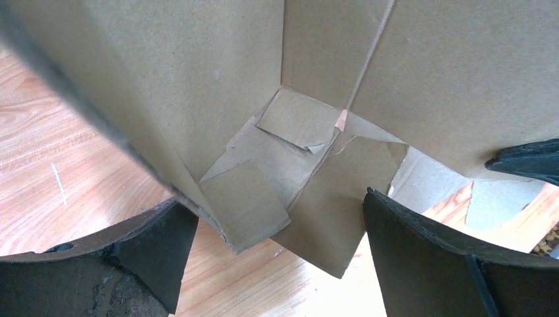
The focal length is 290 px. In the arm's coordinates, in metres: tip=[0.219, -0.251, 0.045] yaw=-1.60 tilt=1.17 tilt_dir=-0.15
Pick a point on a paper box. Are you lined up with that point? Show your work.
Paper box: pixel (272, 100)
Going straight down, the gripper lands at: (279, 195)
Error right in the image: about -0.004 m
Error up in the image: about 0.057 m
Image right, in the arm's axes = (cos(yaw), sin(yaw)) = (cos(-1.60), sin(-1.60)) = (-0.029, -1.000)
Image up, in the arm's axes = (-sin(yaw), cos(yaw)) = (1.000, -0.029)
Move = error right * image right + error up * image up = -0.004 * (-0.029, -1.000) + 0.057 * (1.000, -0.029) = (0.057, 0.002) m
New position = tip + move = (0.219, -0.251) + (0.057, 0.002) = (0.276, -0.249) m
Length of the move = sqrt(0.057^2 + 0.002^2) = 0.057 m
Lined up (within 0.02 m)? 0.057 >= 0.02, so no
